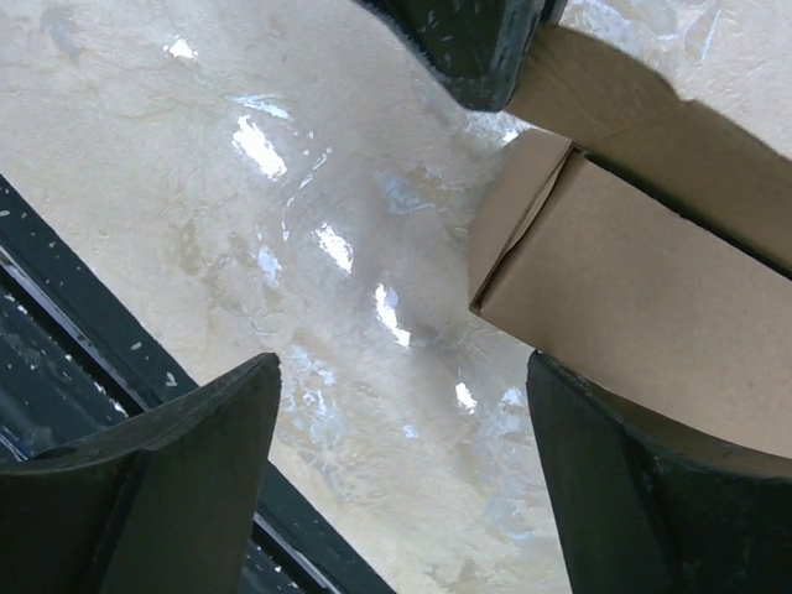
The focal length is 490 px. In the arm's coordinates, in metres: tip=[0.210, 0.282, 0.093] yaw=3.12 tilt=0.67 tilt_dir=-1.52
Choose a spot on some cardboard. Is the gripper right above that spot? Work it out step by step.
Cardboard: pixel (592, 272)
Going straight down, the gripper lands at: (412, 306)
Gap right in the picture ≈ 0.049 m
Gap up in the picture ≈ 0.031 m
Picture right, in the arm's axes = (cos(yaw), sin(yaw)) = (cos(3.12), sin(3.12)) = (-1.000, 0.022)
Picture up, in the arm's axes = (-sin(yaw), cos(yaw)) = (-0.022, -1.000)
Move = gap right × picture right + gap up × picture up = 0.049 × (-1.000, 0.022) + 0.031 × (-0.022, -1.000) = (-0.050, -0.030) m
New position = tip + move = (0.210, 0.282) + (-0.050, -0.030) = (0.160, 0.252) m
Length of the move = √((-0.050)² + (-0.030)²) = 0.058 m
Lined up (within 0.02 m)? 0.058 ≥ 0.02, so no
